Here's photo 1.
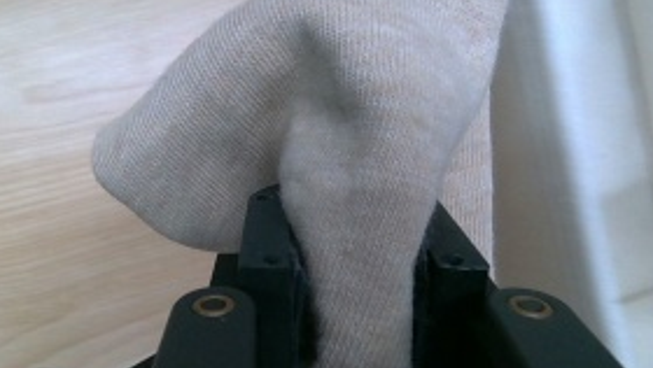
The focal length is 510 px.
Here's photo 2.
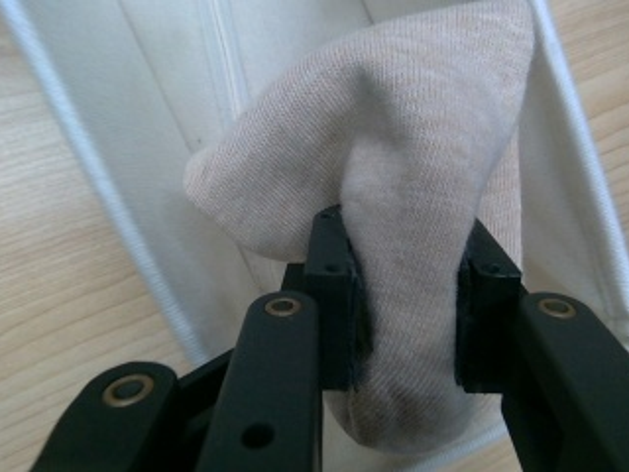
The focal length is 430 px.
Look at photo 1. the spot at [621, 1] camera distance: 24.2 centimetres.
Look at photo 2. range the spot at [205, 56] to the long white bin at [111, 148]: 9.8 centimetres.
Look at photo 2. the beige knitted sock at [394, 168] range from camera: 8.6 centimetres.
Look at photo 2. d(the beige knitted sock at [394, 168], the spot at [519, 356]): 4.3 centimetres.
